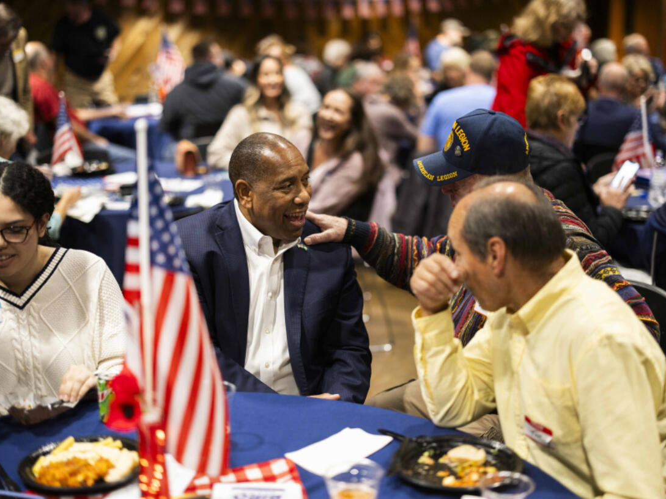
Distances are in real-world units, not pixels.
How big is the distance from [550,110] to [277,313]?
1.79 meters

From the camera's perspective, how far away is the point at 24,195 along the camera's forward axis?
229 cm

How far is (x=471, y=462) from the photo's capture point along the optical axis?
168 centimetres

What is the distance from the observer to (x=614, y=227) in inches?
144

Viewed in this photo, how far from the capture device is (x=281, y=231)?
103 inches

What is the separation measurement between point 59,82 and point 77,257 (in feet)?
31.2

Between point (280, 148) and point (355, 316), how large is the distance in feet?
2.12

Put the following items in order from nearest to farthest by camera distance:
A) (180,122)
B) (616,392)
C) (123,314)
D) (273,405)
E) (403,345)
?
(616,392), (273,405), (123,314), (403,345), (180,122)

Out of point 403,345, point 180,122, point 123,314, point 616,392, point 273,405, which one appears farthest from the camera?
point 180,122

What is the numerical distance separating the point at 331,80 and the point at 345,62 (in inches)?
19.0

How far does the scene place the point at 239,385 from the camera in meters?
2.41

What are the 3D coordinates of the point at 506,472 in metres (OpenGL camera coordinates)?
(0.35, -0.46, -1.55)

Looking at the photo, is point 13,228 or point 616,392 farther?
point 13,228

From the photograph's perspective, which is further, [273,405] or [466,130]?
[466,130]

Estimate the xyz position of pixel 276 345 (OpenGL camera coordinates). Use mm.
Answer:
(-192, -327, -2594)

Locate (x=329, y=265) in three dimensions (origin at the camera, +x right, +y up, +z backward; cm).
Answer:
(-1, -6, -265)

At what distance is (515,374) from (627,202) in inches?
118

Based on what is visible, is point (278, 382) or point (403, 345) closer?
point (278, 382)

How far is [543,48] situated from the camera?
4909 mm

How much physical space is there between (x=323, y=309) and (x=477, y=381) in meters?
0.72

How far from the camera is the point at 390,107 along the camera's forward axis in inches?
271

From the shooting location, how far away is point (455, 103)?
5.87m

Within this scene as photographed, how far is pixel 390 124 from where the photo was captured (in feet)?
22.6
